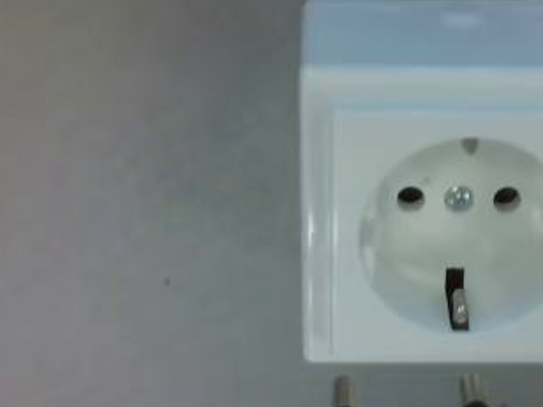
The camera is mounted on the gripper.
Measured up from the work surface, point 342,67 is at 48 millimeters.
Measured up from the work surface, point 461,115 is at 53 millimeters.
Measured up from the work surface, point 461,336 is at 52 millimeters.
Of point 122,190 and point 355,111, point 122,190 is lower.
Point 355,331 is 52 millimeters above the work surface.
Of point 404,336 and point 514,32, point 404,336 is higher.
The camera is 225 millimeters above the work surface.
